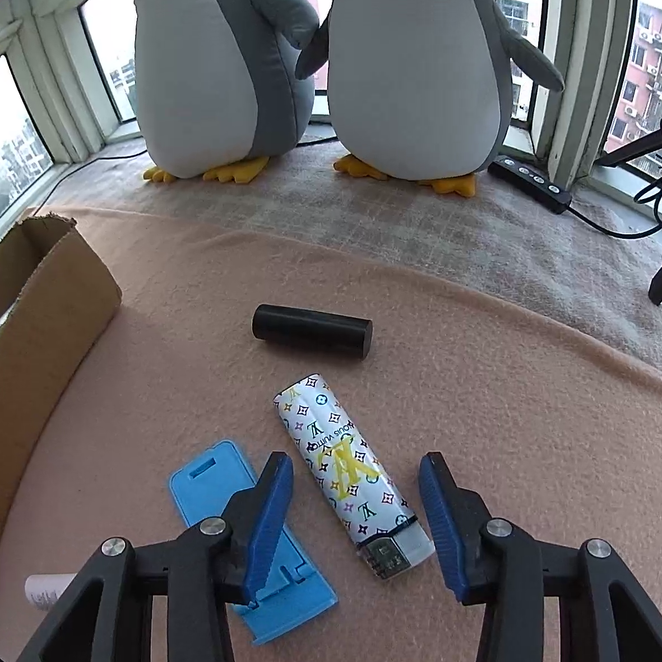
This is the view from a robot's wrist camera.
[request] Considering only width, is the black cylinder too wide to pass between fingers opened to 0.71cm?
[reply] Yes
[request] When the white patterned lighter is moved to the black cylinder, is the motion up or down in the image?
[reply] Up
